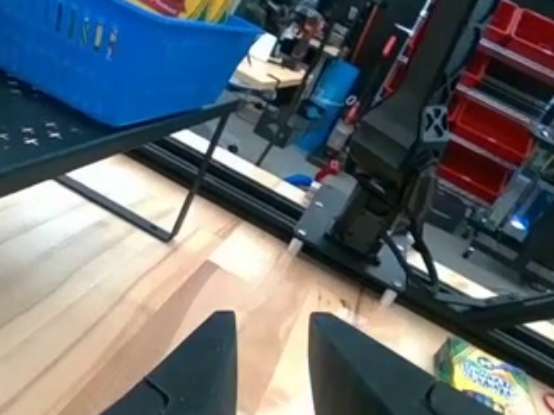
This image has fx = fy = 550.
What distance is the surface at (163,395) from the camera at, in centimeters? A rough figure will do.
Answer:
7 centimeters
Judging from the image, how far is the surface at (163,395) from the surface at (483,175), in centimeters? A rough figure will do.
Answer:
413 centimeters
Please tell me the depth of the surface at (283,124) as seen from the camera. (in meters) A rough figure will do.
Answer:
1.84 meters
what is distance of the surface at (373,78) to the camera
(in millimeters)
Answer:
3795 millimeters
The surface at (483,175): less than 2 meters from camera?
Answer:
no
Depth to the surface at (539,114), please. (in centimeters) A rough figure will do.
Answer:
382 centimeters
